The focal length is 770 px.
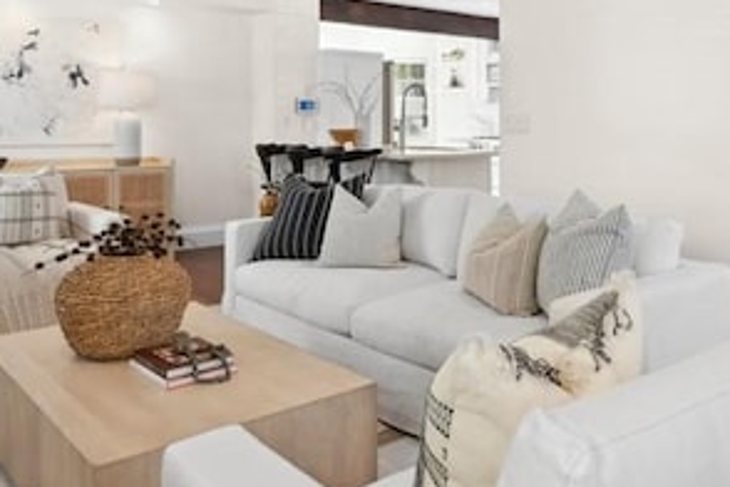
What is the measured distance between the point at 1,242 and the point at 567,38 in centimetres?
336

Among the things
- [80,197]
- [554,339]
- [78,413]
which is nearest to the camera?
[554,339]

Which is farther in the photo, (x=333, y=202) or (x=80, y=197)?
(x=80, y=197)

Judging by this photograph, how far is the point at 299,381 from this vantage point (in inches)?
97.6

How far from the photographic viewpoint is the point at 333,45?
34.2 feet

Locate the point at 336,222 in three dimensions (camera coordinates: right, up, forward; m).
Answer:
(-0.12, 0.11, 3.80)

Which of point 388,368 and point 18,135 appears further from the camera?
point 18,135

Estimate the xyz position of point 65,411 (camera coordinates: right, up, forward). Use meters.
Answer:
(-0.79, -0.44, 2.35)

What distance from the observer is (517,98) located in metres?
4.57

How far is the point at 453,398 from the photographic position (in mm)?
1148

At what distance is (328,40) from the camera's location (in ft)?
33.7

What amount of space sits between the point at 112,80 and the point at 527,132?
12.2 ft

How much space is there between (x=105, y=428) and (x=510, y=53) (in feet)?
10.7

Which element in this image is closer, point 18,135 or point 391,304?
point 391,304

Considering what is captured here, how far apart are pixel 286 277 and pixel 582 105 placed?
188cm

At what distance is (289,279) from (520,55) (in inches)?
78.1

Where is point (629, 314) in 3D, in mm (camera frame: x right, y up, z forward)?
(438, -116, 1255)

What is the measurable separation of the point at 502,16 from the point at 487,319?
247cm

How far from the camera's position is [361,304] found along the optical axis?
3.26 m

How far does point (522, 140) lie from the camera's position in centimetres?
459

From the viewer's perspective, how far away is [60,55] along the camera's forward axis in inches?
255

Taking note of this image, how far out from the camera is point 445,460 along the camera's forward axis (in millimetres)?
1157

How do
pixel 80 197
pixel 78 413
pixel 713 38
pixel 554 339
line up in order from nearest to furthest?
pixel 554 339
pixel 78 413
pixel 713 38
pixel 80 197
